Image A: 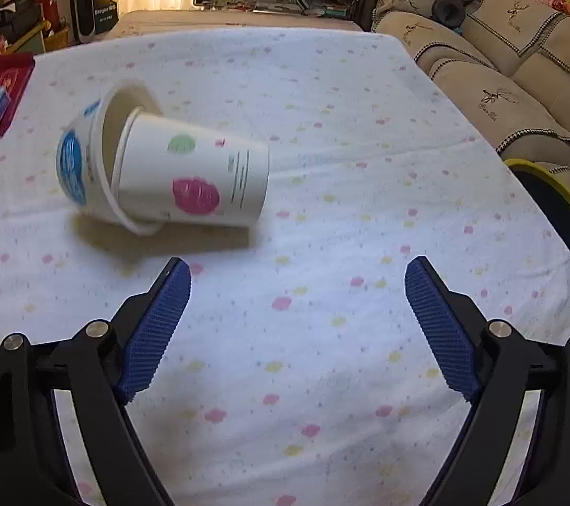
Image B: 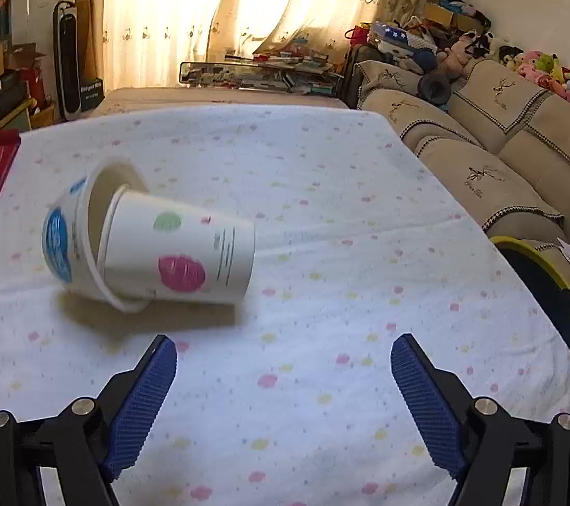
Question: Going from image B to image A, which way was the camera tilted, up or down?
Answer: down

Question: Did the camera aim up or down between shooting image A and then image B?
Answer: up

